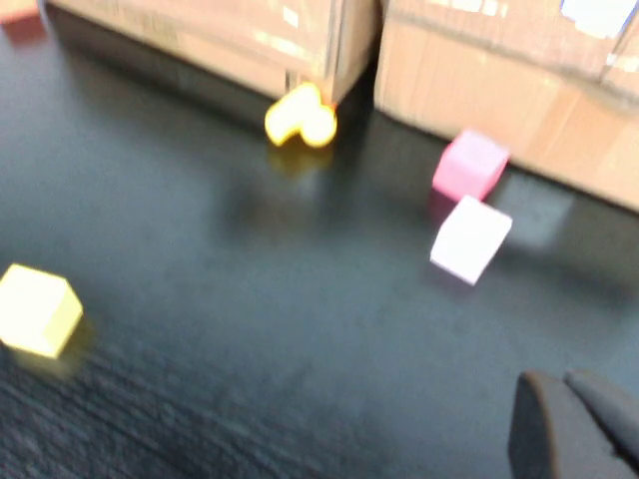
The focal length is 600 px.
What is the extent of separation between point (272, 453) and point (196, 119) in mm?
273

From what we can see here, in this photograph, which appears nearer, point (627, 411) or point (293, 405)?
point (627, 411)

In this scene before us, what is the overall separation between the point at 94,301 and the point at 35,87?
0.691 feet

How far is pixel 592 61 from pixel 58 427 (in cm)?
39.2

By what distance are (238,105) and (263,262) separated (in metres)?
0.156

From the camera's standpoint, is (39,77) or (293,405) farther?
(39,77)

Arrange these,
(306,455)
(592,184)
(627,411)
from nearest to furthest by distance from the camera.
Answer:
(627,411), (306,455), (592,184)

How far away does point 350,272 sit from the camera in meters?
0.420

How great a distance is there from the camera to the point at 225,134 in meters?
0.482

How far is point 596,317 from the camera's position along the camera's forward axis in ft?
1.367

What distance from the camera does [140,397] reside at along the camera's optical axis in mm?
358

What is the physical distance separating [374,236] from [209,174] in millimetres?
134

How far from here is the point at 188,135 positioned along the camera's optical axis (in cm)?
47.8

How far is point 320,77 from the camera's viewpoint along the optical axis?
465mm

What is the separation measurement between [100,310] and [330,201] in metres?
0.179

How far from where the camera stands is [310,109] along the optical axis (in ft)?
1.540

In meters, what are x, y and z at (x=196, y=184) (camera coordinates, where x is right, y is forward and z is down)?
(-0.090, 0.451, -0.051)

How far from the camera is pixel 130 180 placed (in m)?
0.448

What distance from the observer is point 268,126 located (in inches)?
18.44

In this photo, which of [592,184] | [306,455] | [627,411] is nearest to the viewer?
[627,411]

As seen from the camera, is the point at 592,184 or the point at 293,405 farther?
the point at 592,184

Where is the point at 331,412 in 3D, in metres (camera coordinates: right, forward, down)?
(0.009, 0.364, 0.096)

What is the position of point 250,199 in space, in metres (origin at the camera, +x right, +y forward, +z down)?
(-0.050, 0.448, -0.040)
